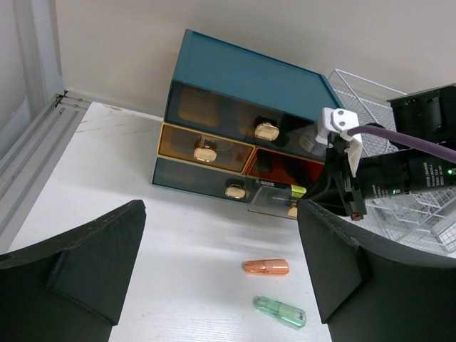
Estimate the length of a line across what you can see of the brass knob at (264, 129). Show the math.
Physical size ~ 3.9 cm
Opposite edges: (256, 127), (278, 135)
Apparent size = sqrt((278 - 256)**2 + (135 - 127)**2) = 23 px
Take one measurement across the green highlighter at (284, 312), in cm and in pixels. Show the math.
Physical size ~ 8.9 cm
Opposite edges: (254, 299), (306, 322)
Apparent size = sqrt((306 - 254)**2 + (322 - 299)**2) = 57 px
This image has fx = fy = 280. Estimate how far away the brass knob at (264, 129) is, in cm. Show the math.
Distance from the camera = focal length * physical size / apparent size = 280 * 3.9 / 23 = 47.5 cm
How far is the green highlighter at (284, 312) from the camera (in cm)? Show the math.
Distance from the camera = focal length * physical size / apparent size = 280 * 8.9 / 57 = 43.7 cm
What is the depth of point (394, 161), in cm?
33.2
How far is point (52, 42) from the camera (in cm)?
64.4
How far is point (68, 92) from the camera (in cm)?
69.2
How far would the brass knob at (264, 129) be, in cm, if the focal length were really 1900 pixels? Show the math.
Distance from the camera = focal length * physical size / apparent size = 1900 * 3.9 / 23 = 322.2 cm
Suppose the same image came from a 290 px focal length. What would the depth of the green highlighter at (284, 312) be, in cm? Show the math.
Distance from the camera = focal length * physical size / apparent size = 290 * 8.9 / 57 = 45.3 cm
